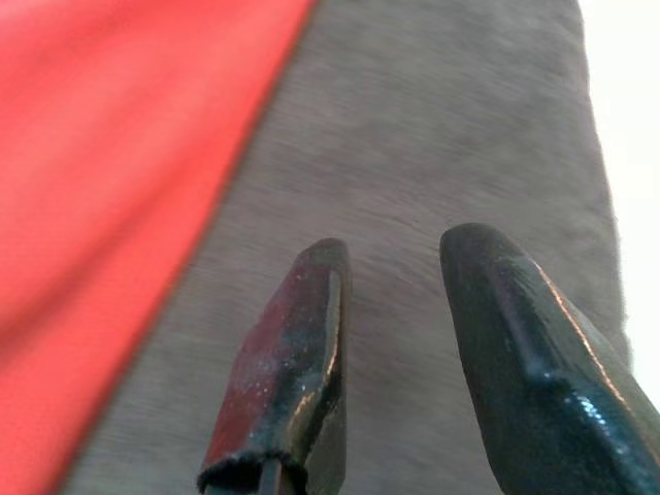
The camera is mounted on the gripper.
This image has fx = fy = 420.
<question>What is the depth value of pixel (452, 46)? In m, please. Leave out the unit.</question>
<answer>0.176</answer>
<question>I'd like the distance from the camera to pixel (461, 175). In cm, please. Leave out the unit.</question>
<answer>15.9</answer>
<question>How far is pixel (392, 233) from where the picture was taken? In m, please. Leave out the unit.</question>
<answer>0.145</answer>
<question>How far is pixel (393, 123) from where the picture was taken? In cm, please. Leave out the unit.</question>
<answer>16.1</answer>
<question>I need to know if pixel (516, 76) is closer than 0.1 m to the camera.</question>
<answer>no</answer>
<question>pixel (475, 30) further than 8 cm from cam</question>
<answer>yes</answer>
